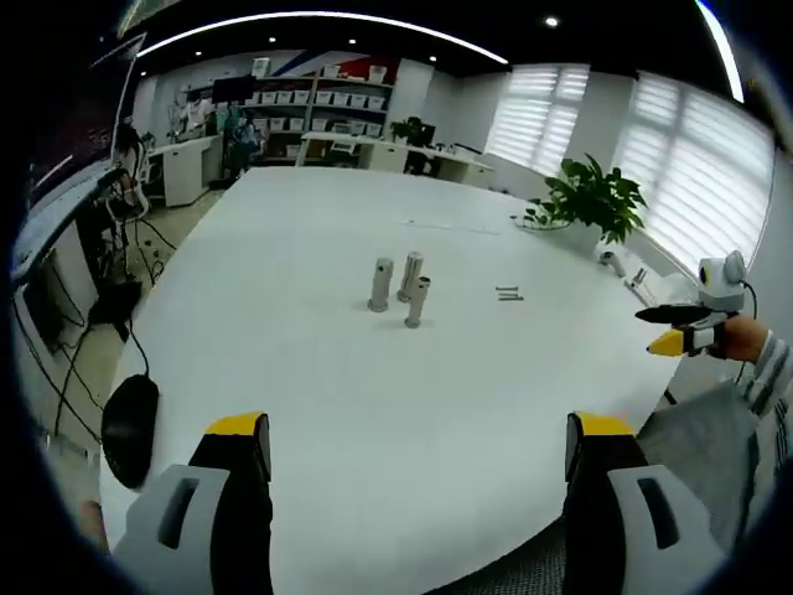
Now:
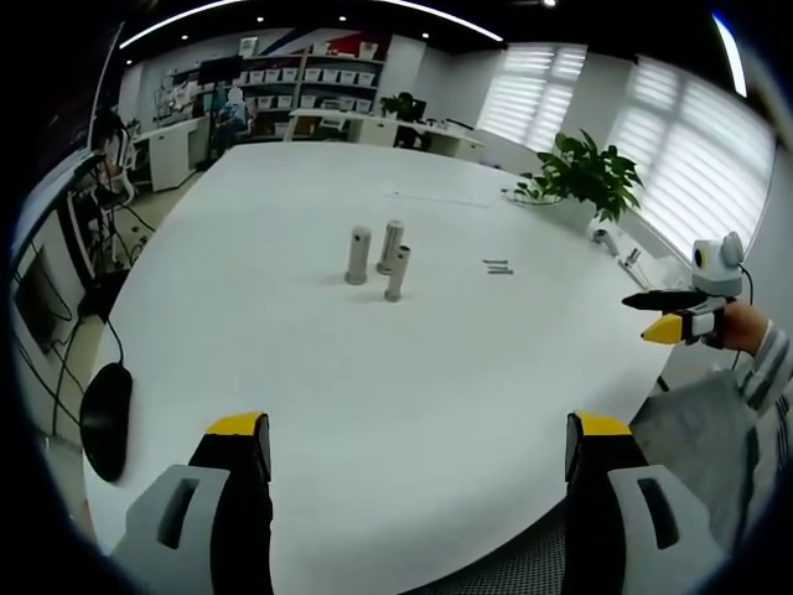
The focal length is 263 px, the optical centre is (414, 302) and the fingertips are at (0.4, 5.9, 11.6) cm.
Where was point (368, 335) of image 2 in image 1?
[389, 361]
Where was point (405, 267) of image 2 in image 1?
[425, 296]
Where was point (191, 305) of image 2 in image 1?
[209, 327]
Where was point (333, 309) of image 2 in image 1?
[355, 334]
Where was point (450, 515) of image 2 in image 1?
[456, 528]
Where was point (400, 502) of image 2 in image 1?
[407, 517]
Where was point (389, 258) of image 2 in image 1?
[409, 287]
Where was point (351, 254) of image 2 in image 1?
[374, 284]
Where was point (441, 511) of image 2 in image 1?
[447, 525]
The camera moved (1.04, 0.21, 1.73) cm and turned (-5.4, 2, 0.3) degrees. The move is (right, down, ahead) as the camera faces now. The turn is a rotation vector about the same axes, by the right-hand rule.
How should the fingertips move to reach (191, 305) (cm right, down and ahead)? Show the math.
In image 1: (209, 327)
Lens distortion: too large to triangulate
Depth by eye ≈ 20.3 cm
Right of the camera ≈ -23.5 cm
Down from the camera ≈ 0.3 cm
From the fingertips = (right, down, depth) - fingertips = (-23.5, 0.3, 20.3) - (0.4, 5.9, 11.6) = (-23.9, -5.6, 8.7) cm
Between the fingers? no
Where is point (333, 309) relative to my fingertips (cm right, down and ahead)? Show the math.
In image 1: (355, 334)
Lens distortion: too large to triangulate
Depth by eye ≈ 25.6 cm
Right of the camera ≈ -8.1 cm
Down from the camera ≈ 0.7 cm
From the fingertips = (right, down, depth) - fingertips = (-8.1, 0.7, 25.6) - (0.4, 5.9, 11.6) = (-8.5, -5.2, 14.0) cm
Between the fingers? no
